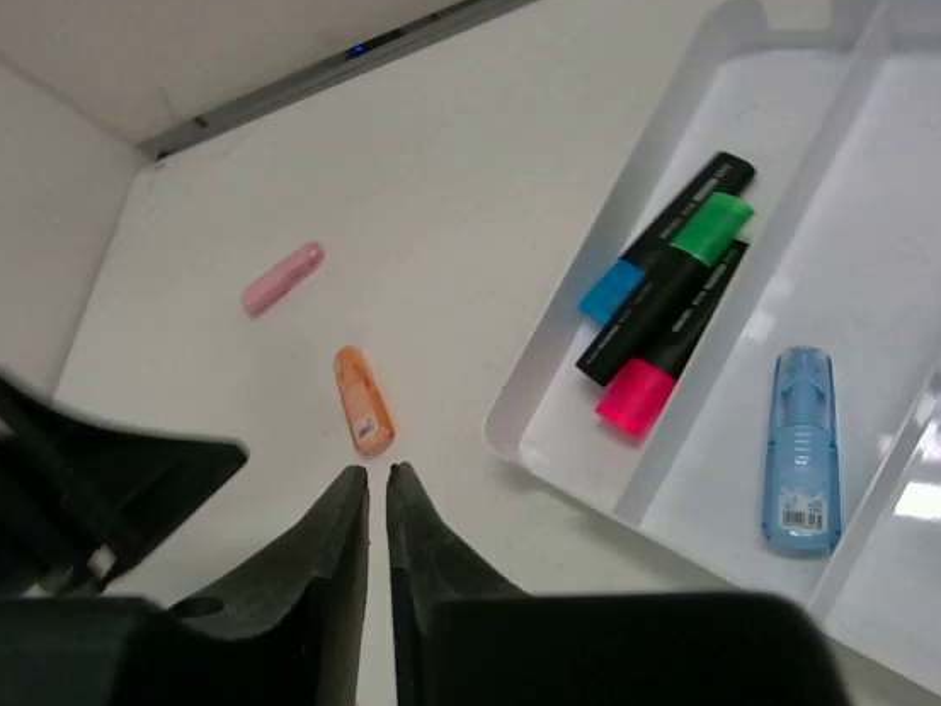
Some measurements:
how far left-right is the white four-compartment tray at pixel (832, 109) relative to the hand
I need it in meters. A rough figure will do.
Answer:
0.19 meters right
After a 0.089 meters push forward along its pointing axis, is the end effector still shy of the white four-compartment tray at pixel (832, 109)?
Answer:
yes
